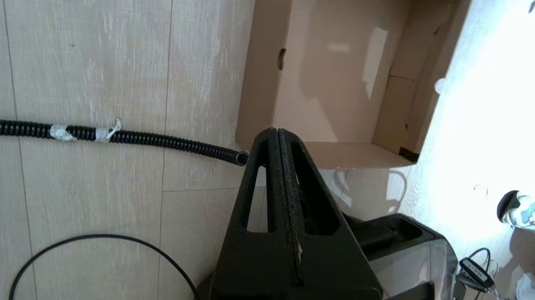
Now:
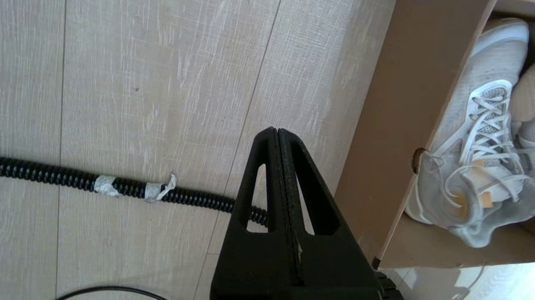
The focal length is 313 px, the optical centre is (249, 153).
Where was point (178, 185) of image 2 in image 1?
[123, 127]
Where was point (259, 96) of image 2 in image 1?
[175, 41]
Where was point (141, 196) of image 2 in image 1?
[92, 138]
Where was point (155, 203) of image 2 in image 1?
[107, 146]
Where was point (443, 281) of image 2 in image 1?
[375, 195]
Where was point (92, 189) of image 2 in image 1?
[48, 136]
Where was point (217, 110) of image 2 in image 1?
[143, 56]
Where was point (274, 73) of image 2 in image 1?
[183, 21]
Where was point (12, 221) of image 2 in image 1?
out of view
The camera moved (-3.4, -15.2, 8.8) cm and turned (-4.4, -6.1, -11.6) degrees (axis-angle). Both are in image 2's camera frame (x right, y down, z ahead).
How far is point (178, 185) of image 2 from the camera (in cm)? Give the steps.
In image 1: (123, 127)
Lens distortion: small
Corrected for the turn = (123, 127) rotated by (4.4, 6.1, 11.6) degrees = (169, 83)
Disparity in y = 83 - 185 = -102 px
Pixels from centre = 83 - 153 = -70 px
Depth = (focal length * move down - pixels from centre * move ahead) / disparity = (313 * (-15.2) - (-70) * 8.8) / (-102) = (-4757.6 - (-616)) / (-102) = -4141.6 / (-102) = 40.6 cm
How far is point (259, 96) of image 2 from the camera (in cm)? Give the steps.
In image 1: (175, 41)
Lens distortion: small
Corrected for the turn = (175, 41) rotated by (4.4, 6.1, 11.6) degrees = (234, 6)
Disparity in y = 6 - 96 = -90 px
Pixels from centre = 6 - 153 = -147 px
Depth = (focal length * move down - pixels from centre * move ahead) / disparity = (313 * (-15.2) - (-147) * 8.8) / (-90) = (-4757.6 - (-1293.6)) / (-90) = -3464 / (-90) = 38.5 cm
